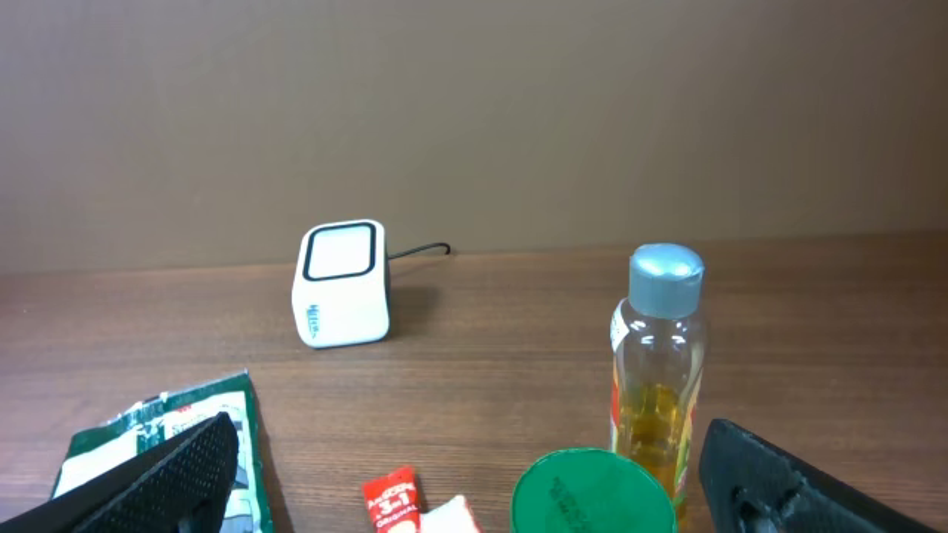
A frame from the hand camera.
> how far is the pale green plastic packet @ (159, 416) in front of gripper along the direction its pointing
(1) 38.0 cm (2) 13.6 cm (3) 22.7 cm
3
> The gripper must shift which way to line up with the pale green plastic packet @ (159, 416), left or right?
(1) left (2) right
1
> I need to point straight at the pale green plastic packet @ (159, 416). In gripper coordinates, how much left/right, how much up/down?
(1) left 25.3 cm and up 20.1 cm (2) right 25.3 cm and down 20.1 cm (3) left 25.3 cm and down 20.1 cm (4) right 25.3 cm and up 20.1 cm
3
